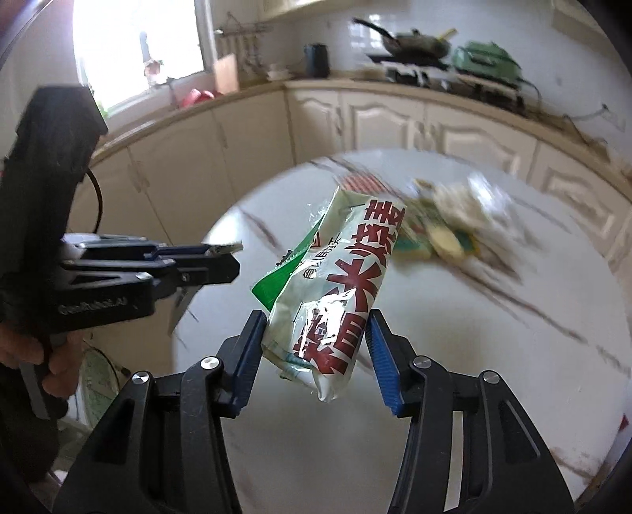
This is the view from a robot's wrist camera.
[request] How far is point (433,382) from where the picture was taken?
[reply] Depth: 6.2 centimeters.
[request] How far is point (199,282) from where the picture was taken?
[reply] Depth: 13.0 centimeters.
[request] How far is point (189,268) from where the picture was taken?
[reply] Depth: 12.1 centimeters.
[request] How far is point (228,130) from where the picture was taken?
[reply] Depth: 100.9 centimeters.
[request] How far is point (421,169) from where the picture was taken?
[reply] Depth: 33.2 centimeters.
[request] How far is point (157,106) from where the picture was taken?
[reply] Depth: 106.4 centimeters.
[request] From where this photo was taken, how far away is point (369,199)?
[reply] Somewhere near 15.5 centimeters.
